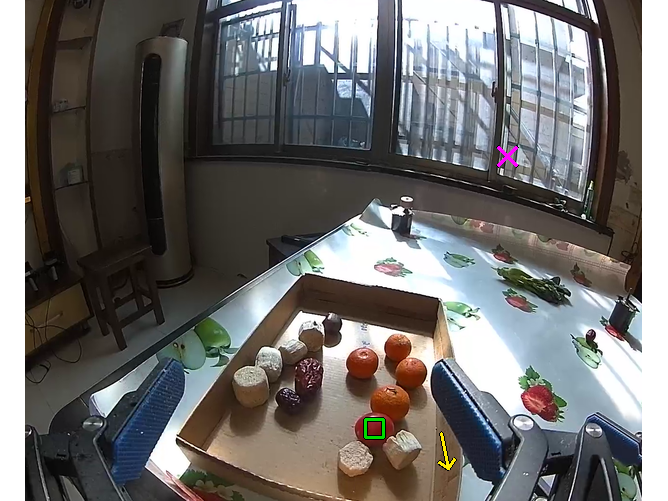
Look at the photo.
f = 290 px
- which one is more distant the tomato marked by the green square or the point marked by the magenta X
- the point marked by the magenta X
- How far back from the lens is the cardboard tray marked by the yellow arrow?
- 0.17 m
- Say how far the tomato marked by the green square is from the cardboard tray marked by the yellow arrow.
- 0.07 m
